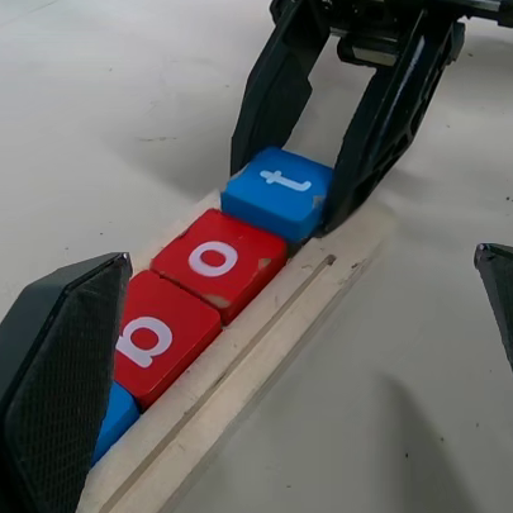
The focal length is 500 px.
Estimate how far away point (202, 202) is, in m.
0.184
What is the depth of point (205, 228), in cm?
16.0
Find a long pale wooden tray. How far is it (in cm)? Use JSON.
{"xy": [132, 488], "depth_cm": 11.2}
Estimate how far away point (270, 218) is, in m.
0.156
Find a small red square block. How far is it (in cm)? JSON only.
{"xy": [223, 260], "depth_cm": 15.0}
